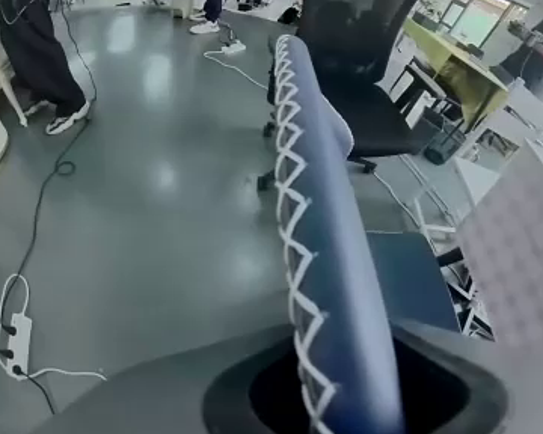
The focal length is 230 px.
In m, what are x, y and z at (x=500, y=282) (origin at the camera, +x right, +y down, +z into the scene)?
(0.607, 0.198, 0.407)

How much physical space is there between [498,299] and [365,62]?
105.7 centimetres

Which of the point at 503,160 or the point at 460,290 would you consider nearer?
the point at 460,290

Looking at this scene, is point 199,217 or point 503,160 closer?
point 199,217

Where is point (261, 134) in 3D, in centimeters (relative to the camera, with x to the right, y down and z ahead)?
(-7.0, -46.1, 128.8)

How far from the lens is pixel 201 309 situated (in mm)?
823

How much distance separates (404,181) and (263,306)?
3.616ft

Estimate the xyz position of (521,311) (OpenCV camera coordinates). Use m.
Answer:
(0.611, 0.266, 0.330)

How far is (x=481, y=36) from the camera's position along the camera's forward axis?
275.5 cm

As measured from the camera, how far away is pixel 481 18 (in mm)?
2666

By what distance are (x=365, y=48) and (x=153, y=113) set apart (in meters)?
1.20

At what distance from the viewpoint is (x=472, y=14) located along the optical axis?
9.482ft

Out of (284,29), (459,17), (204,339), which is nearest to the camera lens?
(204,339)

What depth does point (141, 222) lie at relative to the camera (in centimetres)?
96.2

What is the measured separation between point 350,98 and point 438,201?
937 mm

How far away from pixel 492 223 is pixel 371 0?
0.95 metres

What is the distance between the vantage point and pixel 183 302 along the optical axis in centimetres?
83.1

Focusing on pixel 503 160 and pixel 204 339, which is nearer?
pixel 204 339

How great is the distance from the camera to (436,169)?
1.37 metres

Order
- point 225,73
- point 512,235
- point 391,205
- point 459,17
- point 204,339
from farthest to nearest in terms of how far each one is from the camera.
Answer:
point 459,17, point 225,73, point 391,205, point 204,339, point 512,235

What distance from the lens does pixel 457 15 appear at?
3.35 meters

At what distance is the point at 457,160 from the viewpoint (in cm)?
74.8

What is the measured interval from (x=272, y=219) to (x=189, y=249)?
1.171ft
